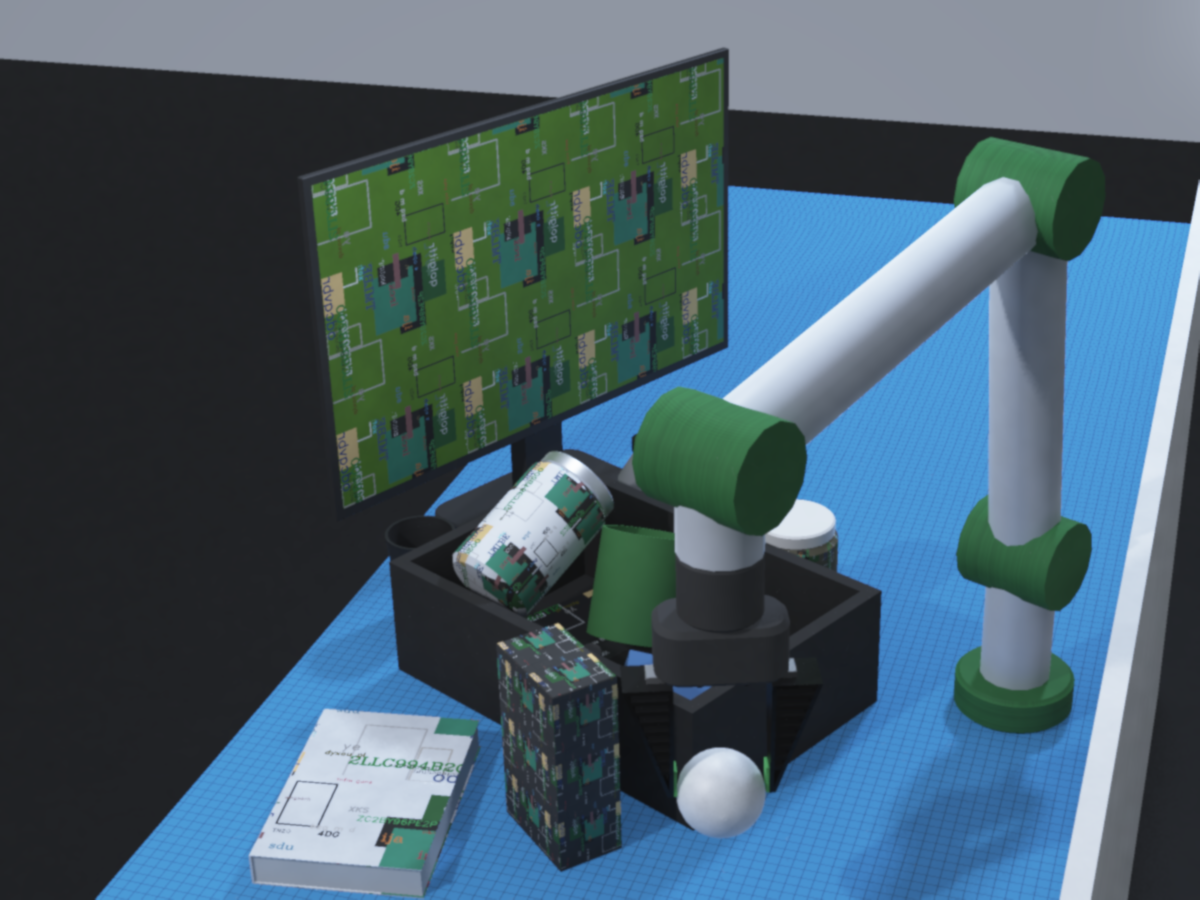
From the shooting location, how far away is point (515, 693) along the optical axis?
1608mm

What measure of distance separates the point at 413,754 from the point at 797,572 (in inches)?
15.48

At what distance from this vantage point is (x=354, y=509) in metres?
1.974

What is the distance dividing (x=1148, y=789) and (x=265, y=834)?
6.061 ft

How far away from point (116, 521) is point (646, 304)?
206.7 centimetres

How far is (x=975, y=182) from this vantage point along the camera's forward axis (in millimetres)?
1557

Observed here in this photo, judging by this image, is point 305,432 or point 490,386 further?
point 305,432

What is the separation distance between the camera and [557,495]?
181.8 centimetres

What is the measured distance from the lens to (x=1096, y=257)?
2819mm

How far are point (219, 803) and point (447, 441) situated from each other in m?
0.483

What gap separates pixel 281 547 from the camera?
3844mm

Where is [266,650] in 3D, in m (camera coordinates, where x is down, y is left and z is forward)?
(0.359, 0.596, 3.508)

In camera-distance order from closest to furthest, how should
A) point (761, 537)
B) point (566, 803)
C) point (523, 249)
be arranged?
point (761, 537)
point (566, 803)
point (523, 249)

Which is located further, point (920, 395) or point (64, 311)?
point (64, 311)

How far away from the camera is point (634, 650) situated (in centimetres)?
182.8

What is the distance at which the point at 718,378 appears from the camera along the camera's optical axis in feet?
8.151

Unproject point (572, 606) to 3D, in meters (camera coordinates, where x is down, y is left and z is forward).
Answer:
(0.158, 0.028, 1.975)
